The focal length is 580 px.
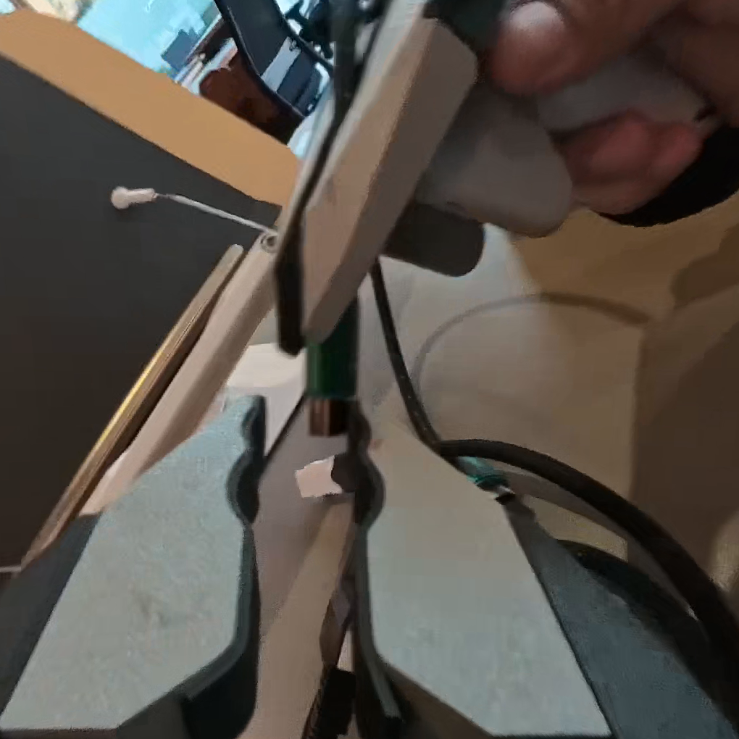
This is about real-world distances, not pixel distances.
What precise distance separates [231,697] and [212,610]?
11mm

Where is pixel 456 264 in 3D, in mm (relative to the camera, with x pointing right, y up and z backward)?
(24, 29, -186)

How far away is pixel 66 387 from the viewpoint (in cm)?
28.4

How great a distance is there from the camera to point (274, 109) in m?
2.754

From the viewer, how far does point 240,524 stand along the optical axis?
0.088m

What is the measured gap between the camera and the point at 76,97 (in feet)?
1.149

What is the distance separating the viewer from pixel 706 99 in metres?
0.194

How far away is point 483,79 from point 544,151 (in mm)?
23

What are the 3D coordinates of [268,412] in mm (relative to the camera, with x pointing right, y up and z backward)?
(-74, -33, -404)

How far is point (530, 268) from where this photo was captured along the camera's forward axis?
32.0 centimetres

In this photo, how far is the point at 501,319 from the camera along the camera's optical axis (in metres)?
0.306

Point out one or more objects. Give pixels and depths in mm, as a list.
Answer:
- white tag (316, 479): 307 mm
- plug (331, 370): 135 mm

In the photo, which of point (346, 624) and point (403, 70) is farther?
point (346, 624)

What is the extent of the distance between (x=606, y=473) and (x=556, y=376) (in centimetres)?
5.7

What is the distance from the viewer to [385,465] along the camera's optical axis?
0.348ft

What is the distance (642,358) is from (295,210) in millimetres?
150
